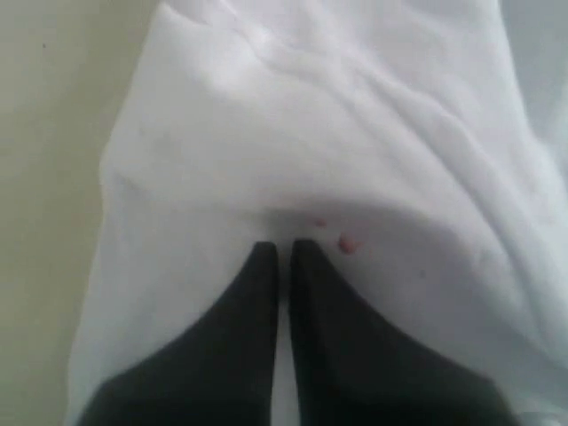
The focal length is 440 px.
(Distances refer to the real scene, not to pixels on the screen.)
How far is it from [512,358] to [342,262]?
0.051 meters

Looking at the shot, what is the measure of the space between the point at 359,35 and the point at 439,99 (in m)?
0.032

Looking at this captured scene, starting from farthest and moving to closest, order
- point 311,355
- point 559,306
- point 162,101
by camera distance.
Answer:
point 162,101
point 559,306
point 311,355

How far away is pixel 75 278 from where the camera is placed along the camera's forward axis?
138 millimetres

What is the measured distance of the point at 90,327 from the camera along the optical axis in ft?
0.445

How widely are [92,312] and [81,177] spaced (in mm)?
43

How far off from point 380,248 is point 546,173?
0.050 m

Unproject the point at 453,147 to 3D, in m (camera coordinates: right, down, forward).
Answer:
(0.049, -0.013, 0.126)

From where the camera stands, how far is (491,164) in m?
0.124

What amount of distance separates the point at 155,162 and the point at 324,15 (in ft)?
0.230

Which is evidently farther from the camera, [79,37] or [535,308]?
[79,37]

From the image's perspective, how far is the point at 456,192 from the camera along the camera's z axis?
124mm

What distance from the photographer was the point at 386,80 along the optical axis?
133 millimetres

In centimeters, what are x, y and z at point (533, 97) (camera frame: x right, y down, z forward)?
(7.3, -2.8, 12.8)

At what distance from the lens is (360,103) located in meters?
0.132

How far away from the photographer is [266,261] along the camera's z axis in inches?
4.34

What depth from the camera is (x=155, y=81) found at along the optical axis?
0.142m

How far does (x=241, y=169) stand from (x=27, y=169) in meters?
0.072

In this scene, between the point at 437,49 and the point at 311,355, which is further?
the point at 437,49

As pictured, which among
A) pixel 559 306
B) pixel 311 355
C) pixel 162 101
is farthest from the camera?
pixel 162 101

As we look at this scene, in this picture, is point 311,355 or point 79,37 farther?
point 79,37

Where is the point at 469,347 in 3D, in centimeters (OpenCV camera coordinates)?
(5.1, 4.2, 12.0)

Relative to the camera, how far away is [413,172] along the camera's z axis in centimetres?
12.6
